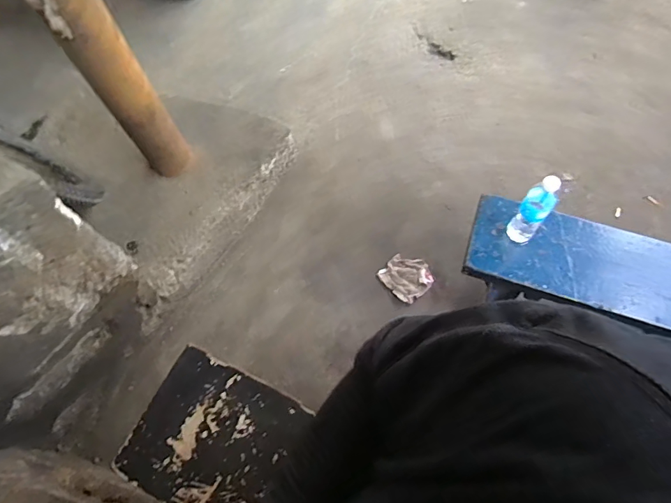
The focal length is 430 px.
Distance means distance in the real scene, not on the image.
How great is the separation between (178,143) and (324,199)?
1.773 ft

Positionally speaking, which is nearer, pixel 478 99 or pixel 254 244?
pixel 254 244

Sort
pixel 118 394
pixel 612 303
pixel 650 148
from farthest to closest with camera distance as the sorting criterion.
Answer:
pixel 650 148
pixel 118 394
pixel 612 303

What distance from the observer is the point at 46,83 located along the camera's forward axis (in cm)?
178.7

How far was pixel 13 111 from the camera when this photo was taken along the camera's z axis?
5.639ft

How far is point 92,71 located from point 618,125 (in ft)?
5.78

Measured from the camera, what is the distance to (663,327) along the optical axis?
0.94 metres

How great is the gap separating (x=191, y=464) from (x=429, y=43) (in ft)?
6.42

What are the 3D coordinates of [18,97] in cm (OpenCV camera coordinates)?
(-126.8, -61.5, 175.8)

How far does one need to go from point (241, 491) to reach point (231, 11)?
6.919ft

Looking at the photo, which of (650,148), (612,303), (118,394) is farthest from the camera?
(650,148)

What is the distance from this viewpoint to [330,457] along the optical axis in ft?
1.15

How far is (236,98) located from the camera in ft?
6.25

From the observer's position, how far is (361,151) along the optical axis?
1.70 metres

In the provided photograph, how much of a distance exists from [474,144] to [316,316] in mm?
955

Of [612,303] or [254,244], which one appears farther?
[254,244]

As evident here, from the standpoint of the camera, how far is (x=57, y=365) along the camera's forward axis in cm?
116.2

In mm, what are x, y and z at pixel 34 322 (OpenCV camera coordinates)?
(-677, 159, 988)

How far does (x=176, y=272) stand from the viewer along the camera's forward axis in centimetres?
141.6

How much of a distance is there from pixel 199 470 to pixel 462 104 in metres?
1.65

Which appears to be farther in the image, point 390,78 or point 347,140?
point 390,78

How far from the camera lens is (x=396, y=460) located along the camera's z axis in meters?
0.28

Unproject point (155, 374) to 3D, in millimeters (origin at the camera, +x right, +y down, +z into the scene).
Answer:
(-613, 420, 1490)
